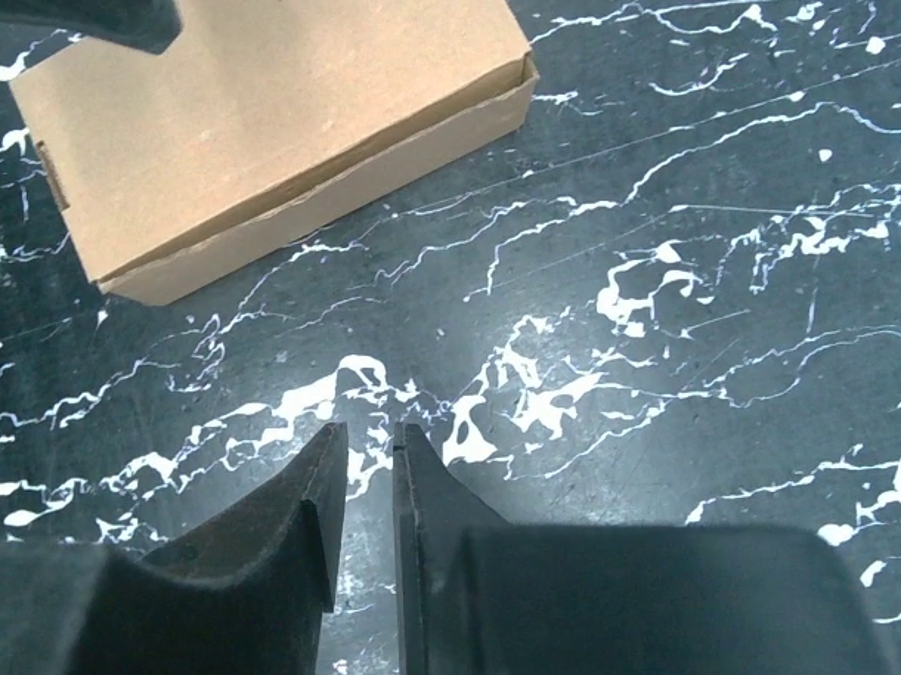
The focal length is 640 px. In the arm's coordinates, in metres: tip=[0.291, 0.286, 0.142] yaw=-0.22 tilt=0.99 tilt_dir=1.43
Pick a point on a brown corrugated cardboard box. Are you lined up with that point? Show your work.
Brown corrugated cardboard box: at (217, 144)
Going straight down, the gripper lands at: (411, 435)
Offset right in the image ≈ -0.066 m
Offset up in the image ≈ 0.106 m
Image right, in the arm's axes = (cos(yaw), sin(yaw)) = (cos(-0.22), sin(-0.22)) = (0.976, -0.218)
Image up, in the arm's axes = (-sin(yaw), cos(yaw)) = (0.218, 0.976)
Move = offset right * image right + offset up * image up = -0.066 * (0.976, -0.218) + 0.106 * (0.218, 0.976) = (-0.041, 0.118) m
Goal = tip + move = (0.291, 0.286) + (-0.041, 0.118) = (0.250, 0.404) m
Length of the move = sqrt((-0.041)^2 + 0.118^2) = 0.125 m
Lined up (within 0.02 m)? 0.125 >= 0.02, so no
